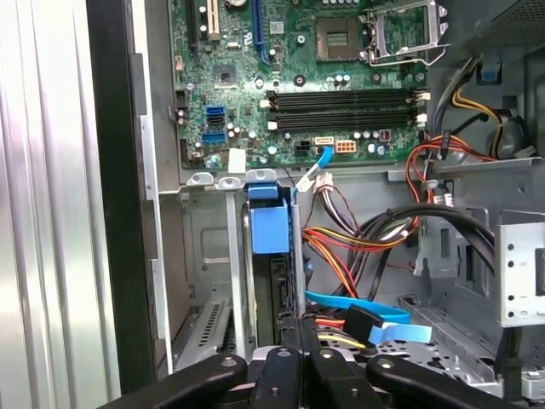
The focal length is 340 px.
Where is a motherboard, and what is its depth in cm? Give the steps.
Pixel: (277, 83)
Edge pixels: (174, 85), (425, 85)
Size in the image = 425 - 174 = 251 px
Actual size ≈ 24.5 cm
Depth = focal length × actual size / size in the image = 340 × 24.5 / 251 = 33.2 cm
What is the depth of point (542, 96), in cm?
32.4
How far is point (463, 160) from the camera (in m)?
0.294
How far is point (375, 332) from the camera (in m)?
0.146
